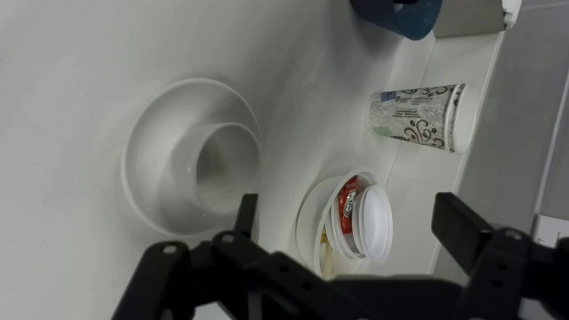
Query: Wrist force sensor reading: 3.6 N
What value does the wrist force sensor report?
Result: The wrist force sensor reports 3.6 N.
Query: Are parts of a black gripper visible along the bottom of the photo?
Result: Yes, parts of a black gripper are visible along the bottom of the photo.
Query: Estimate the camera's range to the spot at (x=327, y=260). Tell me briefly.
Result: Depth: 36.2 cm.
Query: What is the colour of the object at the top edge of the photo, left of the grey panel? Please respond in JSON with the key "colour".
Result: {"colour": "blue"}
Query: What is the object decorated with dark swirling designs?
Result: It is a cup.
